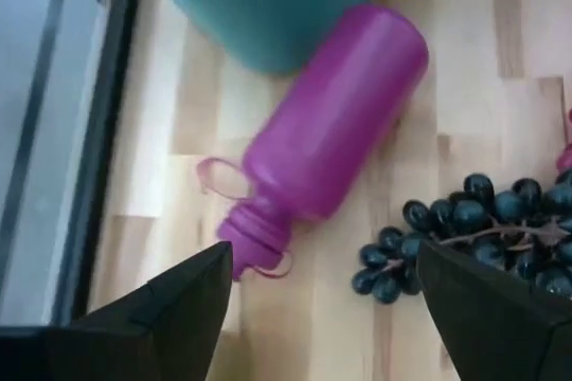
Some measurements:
How do I get my jaws over to the teal bin at (270, 30)? Need all three directions. I need it in centimeters. Answer in a sentence.
=> You'd move 2.7 cm to the left, 8.0 cm up and 15.2 cm forward.
How do I get my jaws over to the purple bottle at (337, 134)? Need all three directions. I need it in centimeters. Answer in a sentence.
=> You'd move 1.4 cm to the right, 1.9 cm up and 10.5 cm forward.
